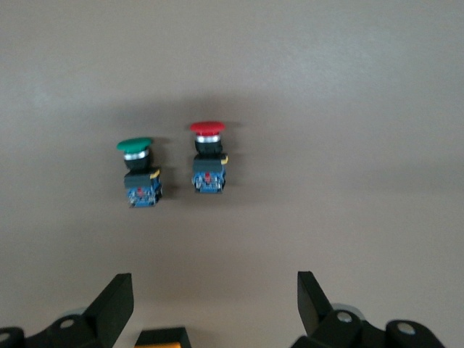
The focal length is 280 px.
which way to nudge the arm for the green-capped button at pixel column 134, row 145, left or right left
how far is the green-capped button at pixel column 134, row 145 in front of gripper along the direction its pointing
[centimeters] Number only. 16.0
